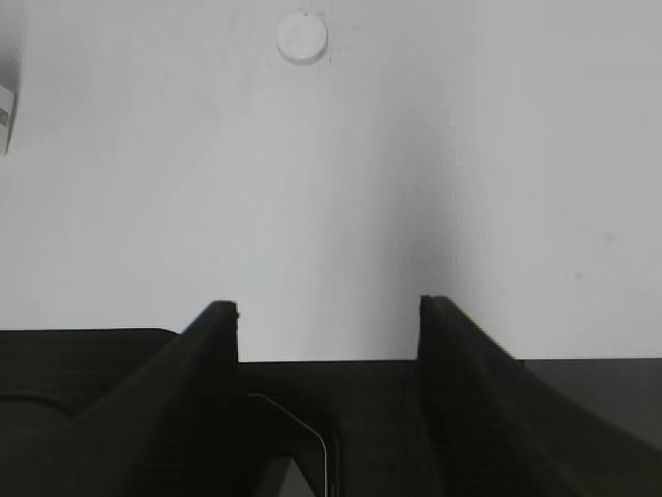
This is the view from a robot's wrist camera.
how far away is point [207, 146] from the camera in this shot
381 mm.
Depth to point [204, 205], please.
373 mm.
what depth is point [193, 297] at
361 mm.
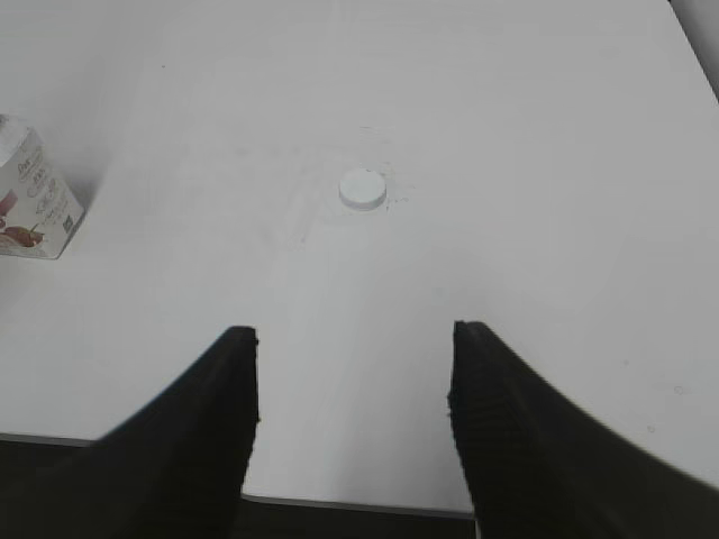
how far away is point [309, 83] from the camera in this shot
538 mm.
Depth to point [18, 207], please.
374 mm.
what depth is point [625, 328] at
378 mm.
